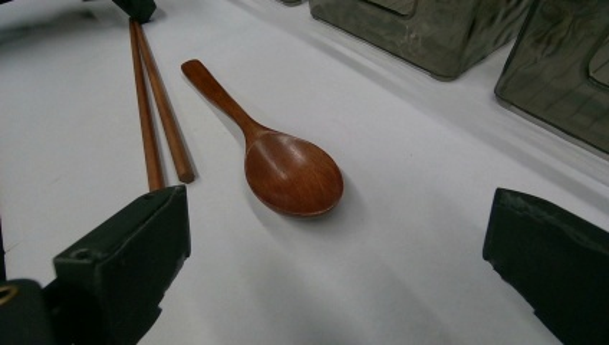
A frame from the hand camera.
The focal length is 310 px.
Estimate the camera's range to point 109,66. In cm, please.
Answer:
Approximately 27.0 centimeters.
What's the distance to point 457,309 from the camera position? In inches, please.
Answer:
4.7 inches or so.
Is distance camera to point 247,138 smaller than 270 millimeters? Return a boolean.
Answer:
True
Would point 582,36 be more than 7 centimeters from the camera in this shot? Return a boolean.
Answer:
True
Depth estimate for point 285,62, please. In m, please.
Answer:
Point 285,62 sits about 0.239 meters away.
